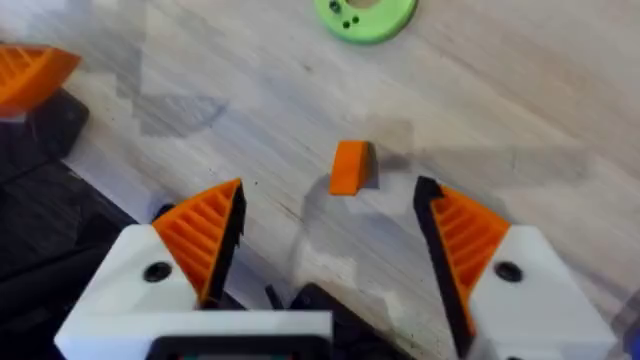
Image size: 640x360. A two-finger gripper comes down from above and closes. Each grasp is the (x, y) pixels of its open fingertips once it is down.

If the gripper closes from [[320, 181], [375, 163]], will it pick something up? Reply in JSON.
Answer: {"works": true}

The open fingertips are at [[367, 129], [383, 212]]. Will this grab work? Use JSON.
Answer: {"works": false, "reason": "slips"}

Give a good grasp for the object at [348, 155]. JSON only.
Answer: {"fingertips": [[322, 165], [375, 165]]}

